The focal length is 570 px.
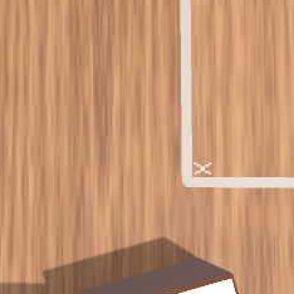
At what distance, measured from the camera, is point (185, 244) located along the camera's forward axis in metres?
0.189

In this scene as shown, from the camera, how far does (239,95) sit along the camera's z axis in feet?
0.641

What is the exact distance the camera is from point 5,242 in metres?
0.180

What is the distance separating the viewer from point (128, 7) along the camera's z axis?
7.59 inches

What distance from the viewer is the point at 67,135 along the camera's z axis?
0.186 metres

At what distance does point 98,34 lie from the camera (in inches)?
7.50
